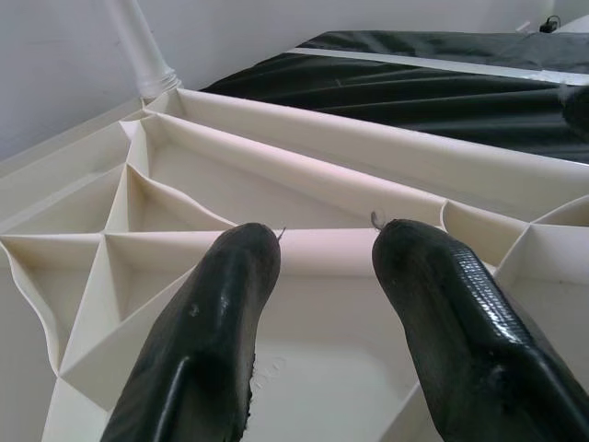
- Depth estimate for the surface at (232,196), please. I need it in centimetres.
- about 29.6 centimetres
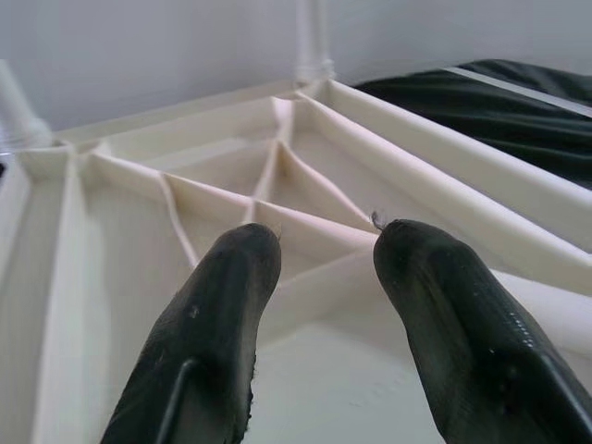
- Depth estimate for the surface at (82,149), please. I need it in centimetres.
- about 34.7 centimetres
